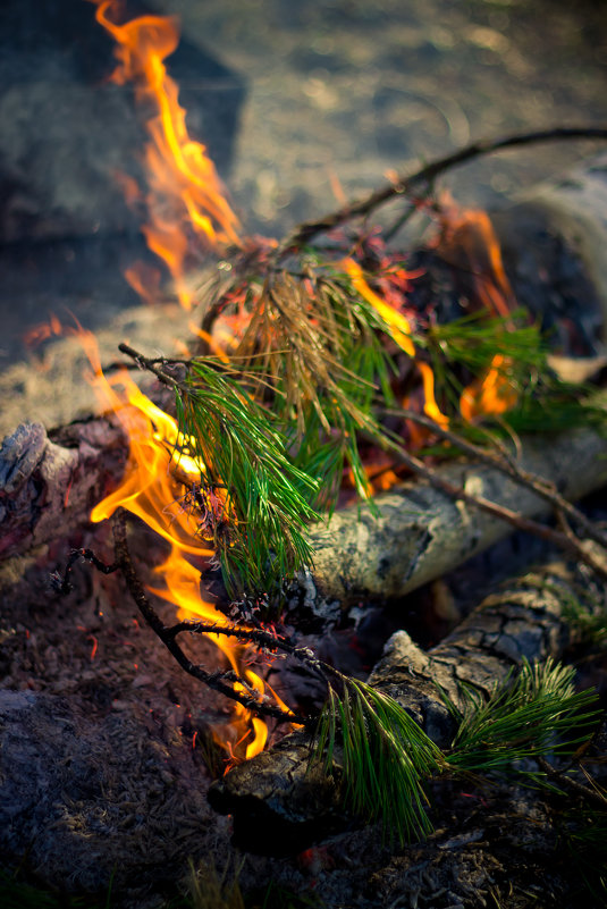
Question: Report the depth value at the green pine needle at x=245, y=480. Report lengths in mm.
Answer: 528 mm

Question: Estimate the real-world distance between the pine needle cluster at x=474, y=748 and the green pine needle at x=245, y=480. Report lengths in mm.
Answer: 224 mm

Question: How far away does the pine needle cluster at x=474, y=748 sit from the point where this was shot in mm?
Answer: 545 mm

Question: Is it the point at x=562, y=446 or the charred log at x=416, y=689 that's farther from the camera?
Answer: The point at x=562, y=446

Question: How far from the point at x=179, y=690 is the charred log at x=416, y=689 in mm?
Answer: 167 mm

Question: Depth reading at the point at x=134, y=673 in mm?
Answer: 613 mm

Question: Camera distance of the point at x=33, y=457 in mm?
Answer: 576 mm

